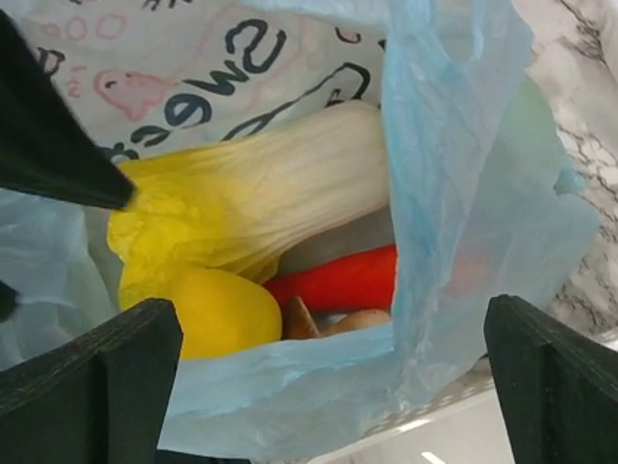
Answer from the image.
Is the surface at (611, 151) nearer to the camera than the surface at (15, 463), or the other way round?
surface at (15, 463)

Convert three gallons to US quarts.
Three gallons is 12 US quarts.

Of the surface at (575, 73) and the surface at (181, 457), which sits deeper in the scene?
surface at (181, 457)

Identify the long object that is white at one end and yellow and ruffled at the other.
It looks like a napa cabbage, possibly a toy one.

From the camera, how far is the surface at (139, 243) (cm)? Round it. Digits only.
36

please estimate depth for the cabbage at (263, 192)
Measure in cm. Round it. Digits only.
36

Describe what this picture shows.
A dark gripper is positioned over an open, light blue plastic bag holding several items, including a yellow and white cabbage, a rounded yellow object and a long red object.

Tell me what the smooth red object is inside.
A light blue plastic bag

